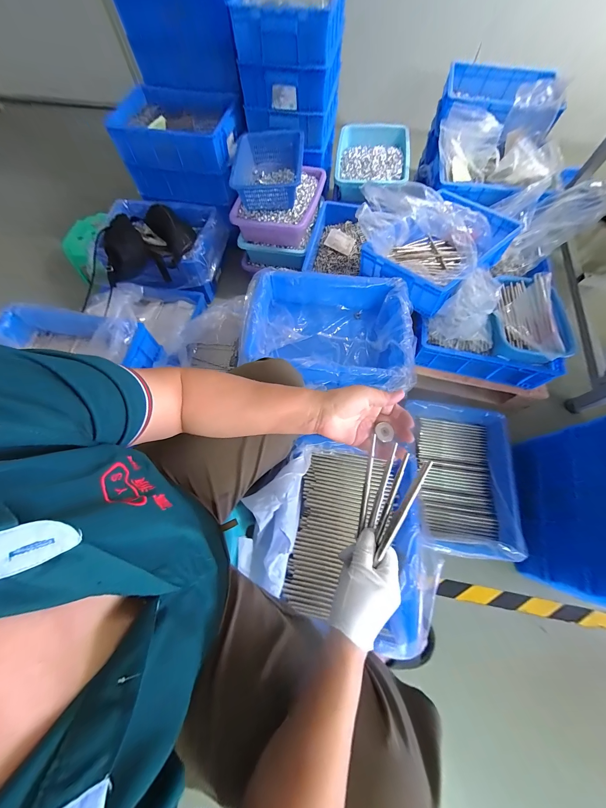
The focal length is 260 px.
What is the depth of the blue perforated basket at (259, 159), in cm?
92.2
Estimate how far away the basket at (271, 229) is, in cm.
99.6
